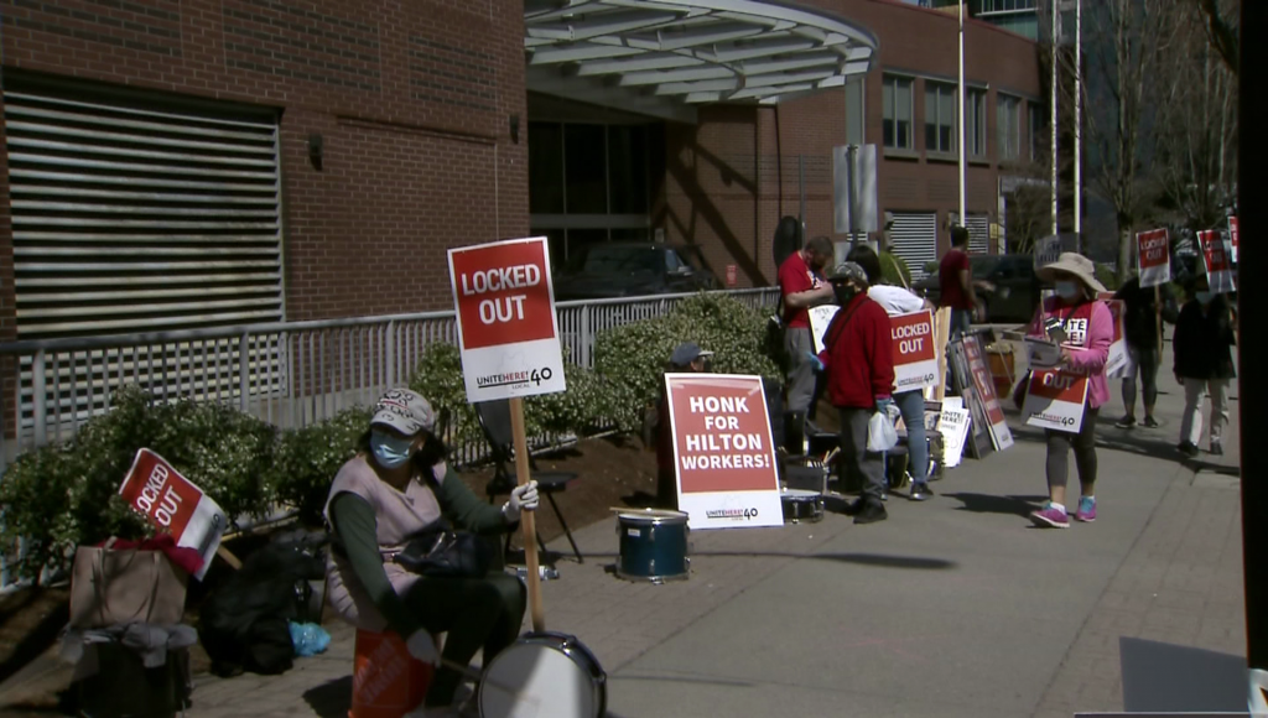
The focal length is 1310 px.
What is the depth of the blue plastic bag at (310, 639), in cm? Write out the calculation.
Edge pixels: (290, 638), (331, 638)
True span ≈ 19.5 cm
Span in pixels = 331 - 290 = 41 px
Depth = focal length * true span / span in pixels = 1310 * 19.5 / 41 = 623.0 cm
